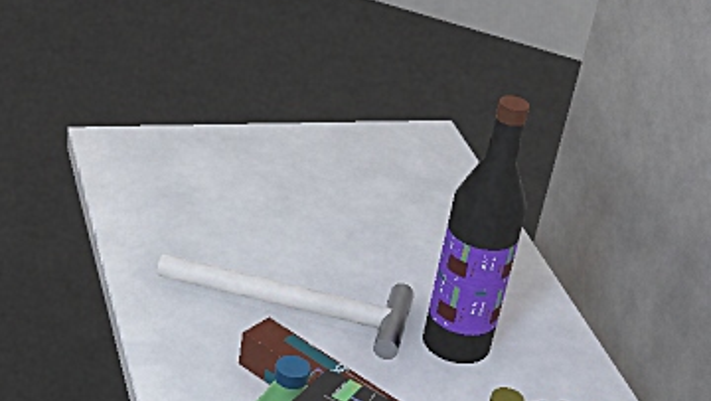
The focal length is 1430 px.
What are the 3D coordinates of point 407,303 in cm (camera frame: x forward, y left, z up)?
(159.2, -5.8, -11.5)

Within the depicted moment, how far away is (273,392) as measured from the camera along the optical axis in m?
1.22

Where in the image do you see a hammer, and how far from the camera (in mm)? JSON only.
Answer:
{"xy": [303, 299], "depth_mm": 1572}

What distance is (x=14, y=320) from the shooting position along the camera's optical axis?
8.172ft

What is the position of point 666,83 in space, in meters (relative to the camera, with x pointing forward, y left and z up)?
(1.830, -0.392, 0.146)

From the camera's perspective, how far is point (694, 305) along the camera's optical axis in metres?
1.78

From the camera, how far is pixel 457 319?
1.52 m

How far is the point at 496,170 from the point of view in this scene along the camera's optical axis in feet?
4.74

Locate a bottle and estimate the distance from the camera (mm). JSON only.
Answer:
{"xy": [478, 245], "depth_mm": 1469}

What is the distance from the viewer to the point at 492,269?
4.876ft

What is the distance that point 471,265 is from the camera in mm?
1483

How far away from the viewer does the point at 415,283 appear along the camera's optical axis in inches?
65.60
